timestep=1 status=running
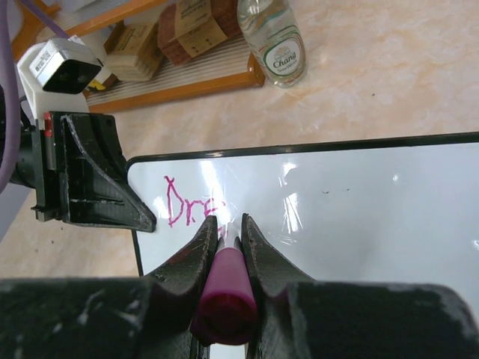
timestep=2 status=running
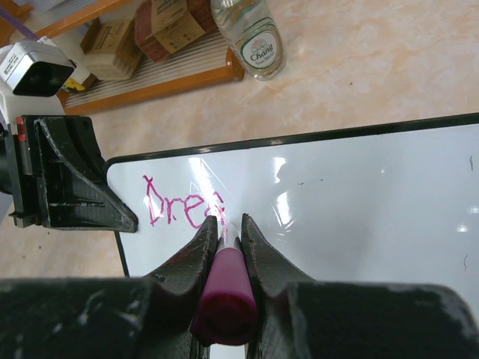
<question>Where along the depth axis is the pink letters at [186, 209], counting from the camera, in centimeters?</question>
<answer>23.8 cm</answer>
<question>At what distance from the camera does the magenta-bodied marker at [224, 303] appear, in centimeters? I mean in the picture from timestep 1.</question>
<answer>7.3 cm</answer>
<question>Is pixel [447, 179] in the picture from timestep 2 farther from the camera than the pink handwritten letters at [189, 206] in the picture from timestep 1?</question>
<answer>nope</answer>
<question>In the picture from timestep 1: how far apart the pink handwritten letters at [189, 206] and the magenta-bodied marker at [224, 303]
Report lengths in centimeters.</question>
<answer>17.7 cm</answer>
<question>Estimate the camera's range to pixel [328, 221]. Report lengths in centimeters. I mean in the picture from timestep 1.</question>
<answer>19.7 cm</answer>
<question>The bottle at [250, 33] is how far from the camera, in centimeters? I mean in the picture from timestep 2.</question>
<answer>35.3 cm</answer>
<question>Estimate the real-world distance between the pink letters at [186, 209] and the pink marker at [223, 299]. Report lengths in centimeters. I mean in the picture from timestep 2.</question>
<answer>17.4 cm</answer>
